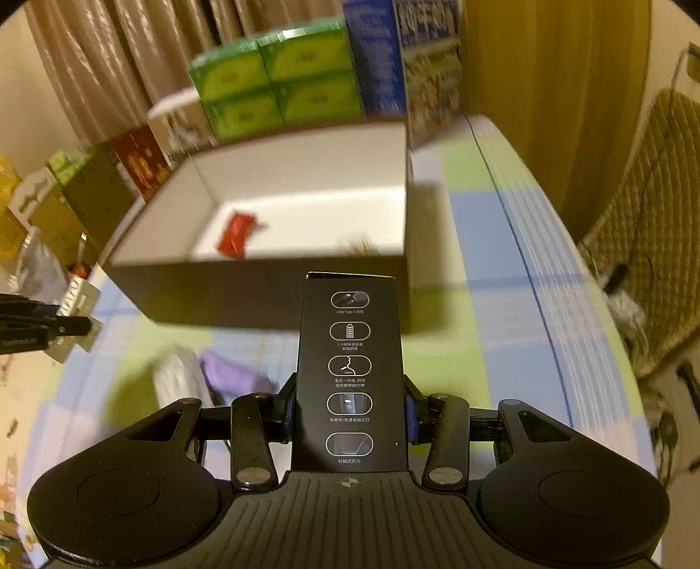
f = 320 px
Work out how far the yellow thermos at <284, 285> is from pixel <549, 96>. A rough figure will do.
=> Yellow thermos not visible
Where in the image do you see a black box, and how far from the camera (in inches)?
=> <350, 372>, 4 in
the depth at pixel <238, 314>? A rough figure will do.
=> 13 in
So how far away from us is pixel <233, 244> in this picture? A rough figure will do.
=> 17 in
